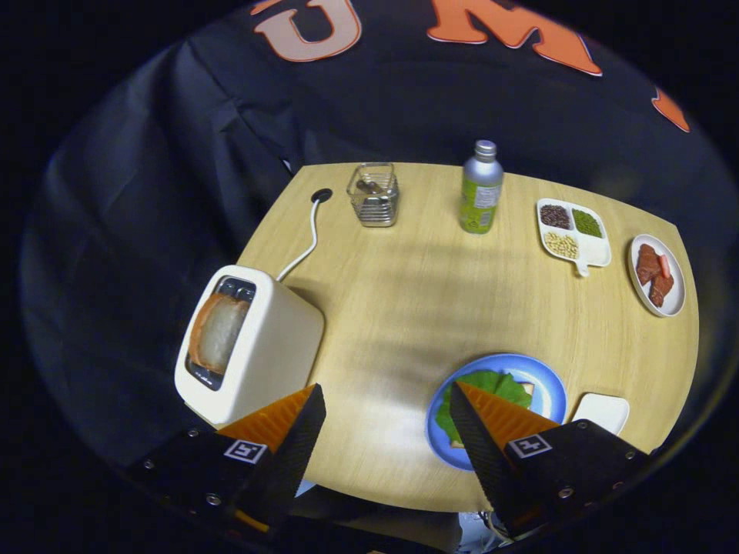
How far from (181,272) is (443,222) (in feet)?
2.584

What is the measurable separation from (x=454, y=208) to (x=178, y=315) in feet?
2.839

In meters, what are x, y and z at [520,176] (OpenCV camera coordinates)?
(0.355, -0.282, 0.481)

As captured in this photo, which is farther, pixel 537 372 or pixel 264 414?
pixel 537 372

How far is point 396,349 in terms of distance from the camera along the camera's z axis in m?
0.361

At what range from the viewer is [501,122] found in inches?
15.75

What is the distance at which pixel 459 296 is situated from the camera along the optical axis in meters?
0.379

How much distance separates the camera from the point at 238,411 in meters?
0.214

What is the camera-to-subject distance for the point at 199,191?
682 mm

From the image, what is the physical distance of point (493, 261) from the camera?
39.3 cm

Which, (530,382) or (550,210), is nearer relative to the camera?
(530,382)

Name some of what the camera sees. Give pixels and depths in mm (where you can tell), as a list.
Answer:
- blue plate (555, 385): 245 mm
- wire basket (374, 195)
- small white tray (602, 412)
- cream toaster (264, 346): 259 mm
- metal bottle (481, 188): 321 mm
- leafy greens (494, 382): 275 mm

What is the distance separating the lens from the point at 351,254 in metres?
0.474

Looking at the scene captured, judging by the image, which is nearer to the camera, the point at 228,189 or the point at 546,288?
the point at 546,288

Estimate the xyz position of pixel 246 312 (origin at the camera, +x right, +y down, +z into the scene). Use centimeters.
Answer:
(-14.1, 4.4, 26.2)

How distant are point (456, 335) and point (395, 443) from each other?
208 mm

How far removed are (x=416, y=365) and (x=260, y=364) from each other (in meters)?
0.215

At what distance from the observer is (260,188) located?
87.0cm
